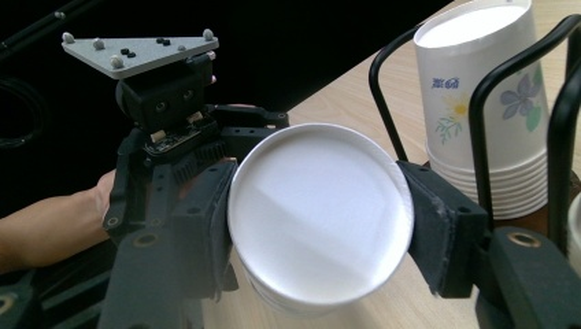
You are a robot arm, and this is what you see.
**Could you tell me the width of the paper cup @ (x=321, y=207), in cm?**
roughly 5cm

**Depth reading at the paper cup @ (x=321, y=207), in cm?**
roughly 8cm

